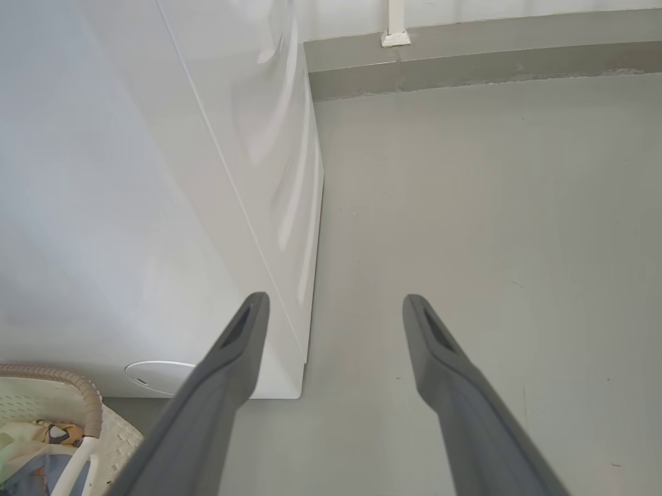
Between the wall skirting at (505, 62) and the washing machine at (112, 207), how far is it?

Around 89.2 centimeters.

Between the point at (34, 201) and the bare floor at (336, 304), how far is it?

Around 35.4 centimeters.

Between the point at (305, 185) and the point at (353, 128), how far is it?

Around 37.1 centimeters.

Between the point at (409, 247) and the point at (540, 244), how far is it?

Around 17.7 centimeters.

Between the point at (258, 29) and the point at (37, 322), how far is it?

Around 28.2 centimeters.

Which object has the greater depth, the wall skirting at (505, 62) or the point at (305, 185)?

The wall skirting at (505, 62) is more distant.

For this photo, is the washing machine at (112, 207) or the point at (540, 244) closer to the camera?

The washing machine at (112, 207) sits closer.

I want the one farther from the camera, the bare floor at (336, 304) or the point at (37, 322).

The bare floor at (336, 304) sits farther back.

